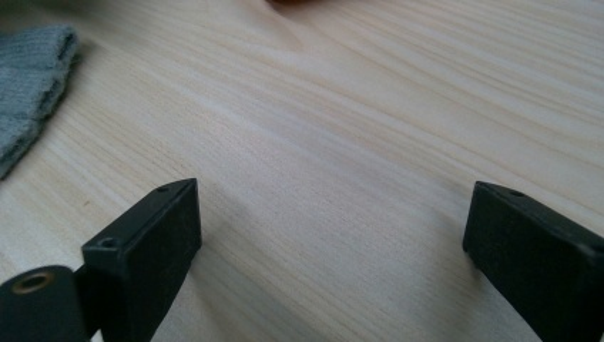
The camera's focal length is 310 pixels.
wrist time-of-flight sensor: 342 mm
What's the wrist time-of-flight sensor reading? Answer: 342 mm
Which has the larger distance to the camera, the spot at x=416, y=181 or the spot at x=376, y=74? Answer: The spot at x=376, y=74 is further.
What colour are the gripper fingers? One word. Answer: Black
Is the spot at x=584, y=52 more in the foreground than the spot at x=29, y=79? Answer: no
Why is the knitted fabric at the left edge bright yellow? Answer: It's grey, not yellow.
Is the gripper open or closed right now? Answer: The gripper is open.
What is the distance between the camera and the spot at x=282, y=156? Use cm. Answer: It's about 11.6 cm away.
